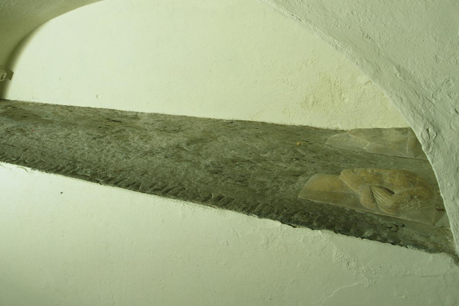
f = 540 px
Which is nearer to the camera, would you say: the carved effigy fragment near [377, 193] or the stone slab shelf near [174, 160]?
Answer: The carved effigy fragment, it seems.
